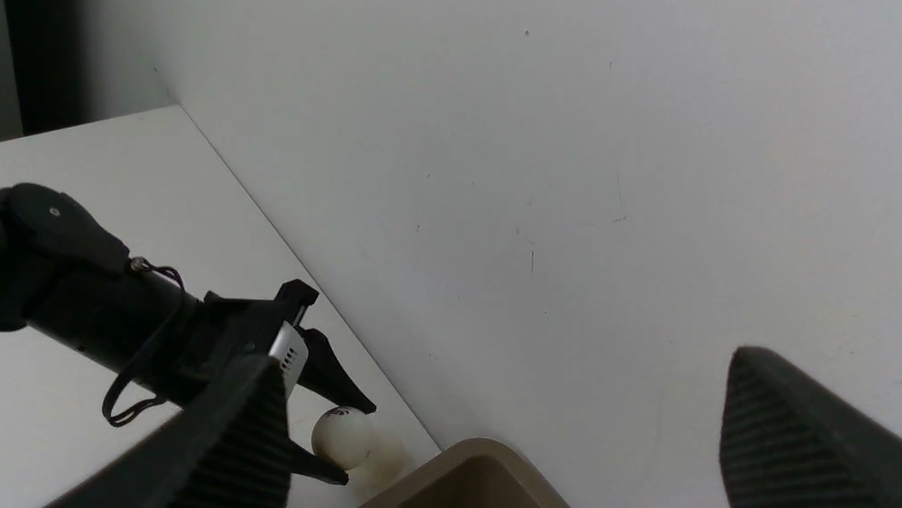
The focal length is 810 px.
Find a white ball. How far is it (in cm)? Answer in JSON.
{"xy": [343, 428], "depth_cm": 54.6}
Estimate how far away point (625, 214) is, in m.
0.45
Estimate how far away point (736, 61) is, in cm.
37.1
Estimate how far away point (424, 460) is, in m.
0.65
